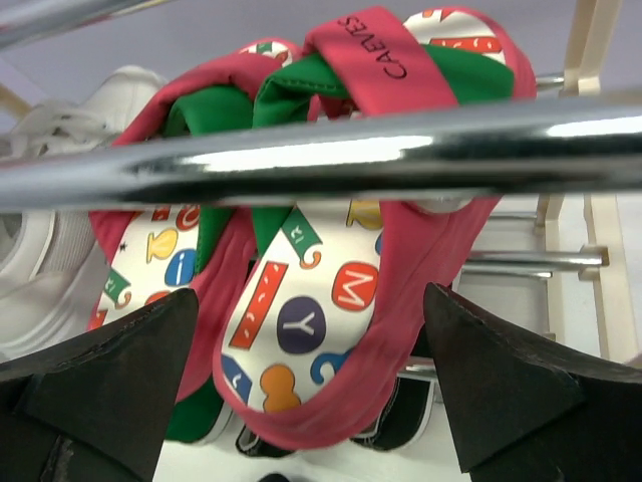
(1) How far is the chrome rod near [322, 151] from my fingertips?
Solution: 4.2 inches.
